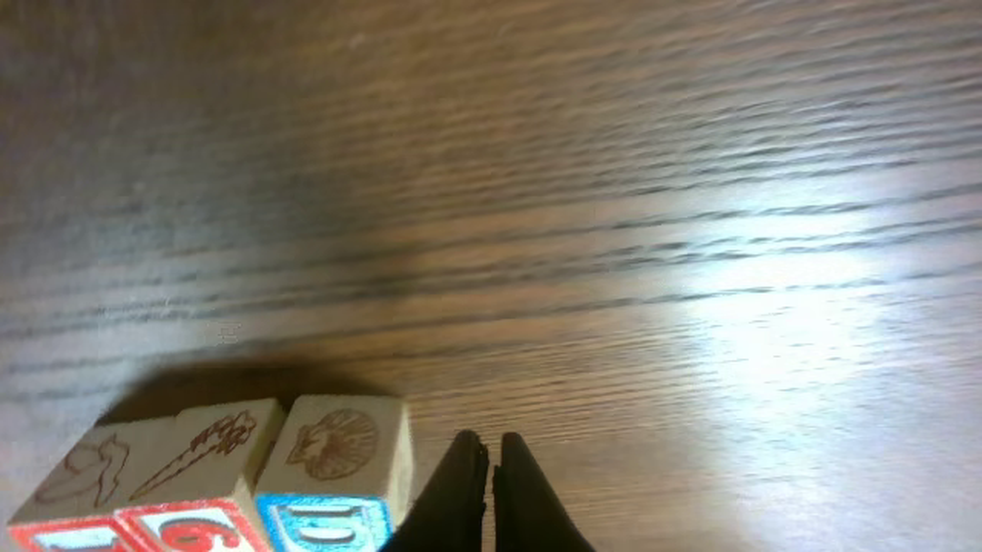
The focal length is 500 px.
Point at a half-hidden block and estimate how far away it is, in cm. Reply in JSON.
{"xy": [189, 512], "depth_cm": 11.2}
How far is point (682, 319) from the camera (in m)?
0.120
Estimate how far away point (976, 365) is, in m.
0.126
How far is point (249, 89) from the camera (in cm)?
9.4
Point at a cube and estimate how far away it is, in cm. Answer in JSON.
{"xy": [335, 482], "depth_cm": 11.3}
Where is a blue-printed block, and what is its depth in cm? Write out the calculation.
Position in the image: (339, 523)
Edges: (263, 522), (390, 522)
Size in the image = 390 − 263 = 127 px
Actual size ≈ 3.0 cm
Distance = focal length × actual size ÷ size in the image = 500 × 3.0 ÷ 127 = 11.8 cm
